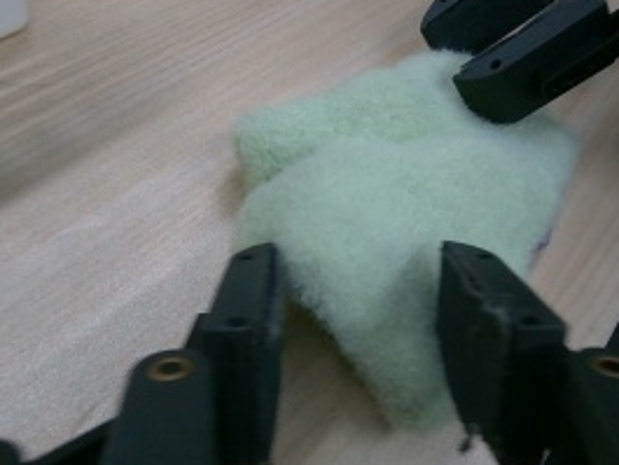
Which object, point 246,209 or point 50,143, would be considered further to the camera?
point 50,143

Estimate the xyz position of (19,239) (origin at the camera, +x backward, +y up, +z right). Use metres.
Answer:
(-0.113, -0.002, -0.064)

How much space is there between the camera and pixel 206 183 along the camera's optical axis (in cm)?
13.2

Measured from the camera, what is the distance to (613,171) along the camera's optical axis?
0.586 feet

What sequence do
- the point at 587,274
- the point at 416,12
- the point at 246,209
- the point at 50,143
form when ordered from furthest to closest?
the point at 416,12 > the point at 587,274 > the point at 50,143 > the point at 246,209

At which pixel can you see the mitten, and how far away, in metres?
(398, 190), 0.099 metres

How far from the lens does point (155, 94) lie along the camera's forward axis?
0.466ft

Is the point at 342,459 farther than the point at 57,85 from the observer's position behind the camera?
No

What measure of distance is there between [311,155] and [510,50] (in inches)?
2.77

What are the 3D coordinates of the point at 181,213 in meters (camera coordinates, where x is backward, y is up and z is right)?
(-0.126, 0.005, -0.032)

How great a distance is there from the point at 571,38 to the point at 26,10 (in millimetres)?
143

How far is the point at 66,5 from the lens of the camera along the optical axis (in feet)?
0.492

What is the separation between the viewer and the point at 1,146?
0.123 meters

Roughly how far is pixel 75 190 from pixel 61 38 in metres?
0.051

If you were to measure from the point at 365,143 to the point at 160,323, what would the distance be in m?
0.059

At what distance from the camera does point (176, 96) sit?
144 millimetres

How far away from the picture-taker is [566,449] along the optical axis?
63mm

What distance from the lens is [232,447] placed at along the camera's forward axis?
0.068 meters
